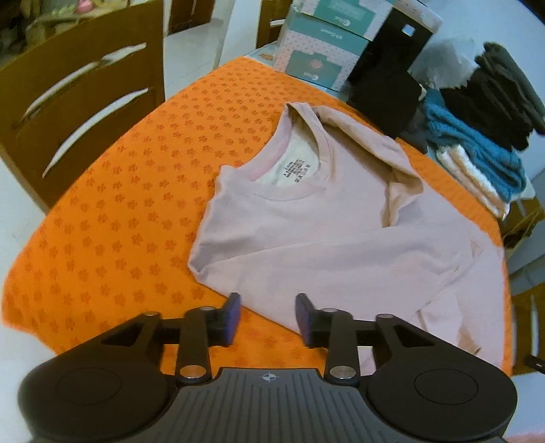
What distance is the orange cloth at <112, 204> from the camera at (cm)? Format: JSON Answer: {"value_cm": 22.3}
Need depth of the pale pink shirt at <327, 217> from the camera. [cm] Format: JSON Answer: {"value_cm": 29.1}
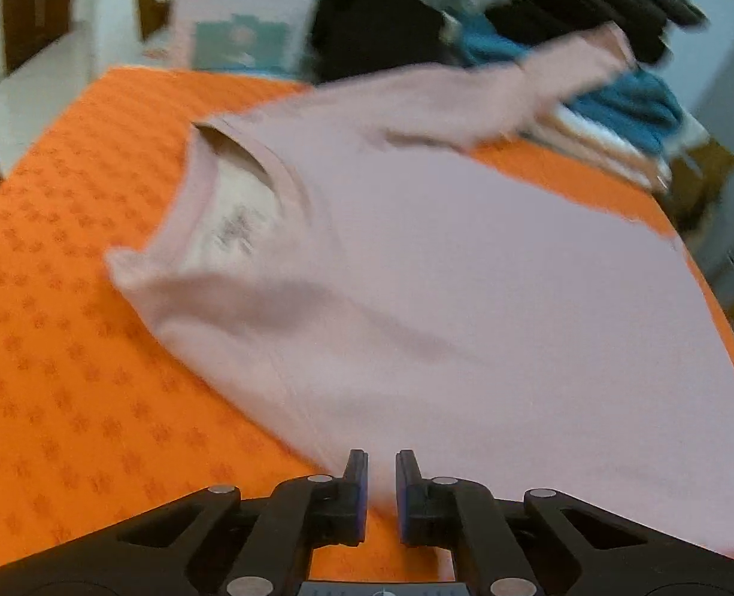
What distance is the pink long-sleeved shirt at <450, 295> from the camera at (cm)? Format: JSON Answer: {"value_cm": 29.8}
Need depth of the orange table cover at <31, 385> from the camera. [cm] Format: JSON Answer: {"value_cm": 18.4}
